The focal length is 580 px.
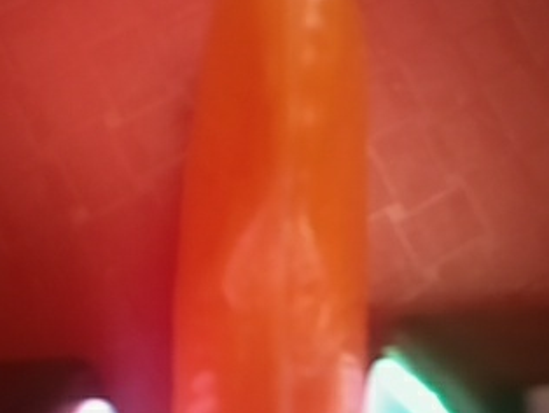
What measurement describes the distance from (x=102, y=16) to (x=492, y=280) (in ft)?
0.23

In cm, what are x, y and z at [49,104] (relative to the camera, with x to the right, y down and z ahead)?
(-3.2, -1.4, 8.0)

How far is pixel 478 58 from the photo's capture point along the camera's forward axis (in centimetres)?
8.8

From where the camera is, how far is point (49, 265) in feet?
0.26

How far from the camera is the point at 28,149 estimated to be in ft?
0.26

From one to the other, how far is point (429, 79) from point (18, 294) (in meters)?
0.07

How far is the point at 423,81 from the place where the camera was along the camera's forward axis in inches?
3.40

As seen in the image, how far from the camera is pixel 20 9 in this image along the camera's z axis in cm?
7.9

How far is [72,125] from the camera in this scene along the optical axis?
3.15 inches

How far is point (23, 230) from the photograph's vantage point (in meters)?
0.08

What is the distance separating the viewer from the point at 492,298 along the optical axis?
87 millimetres

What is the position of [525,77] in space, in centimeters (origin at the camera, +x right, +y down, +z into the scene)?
(3.9, -2.0, 8.8)

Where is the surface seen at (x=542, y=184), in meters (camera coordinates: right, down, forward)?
(0.041, -0.003, 0.089)

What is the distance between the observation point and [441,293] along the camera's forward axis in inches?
3.38
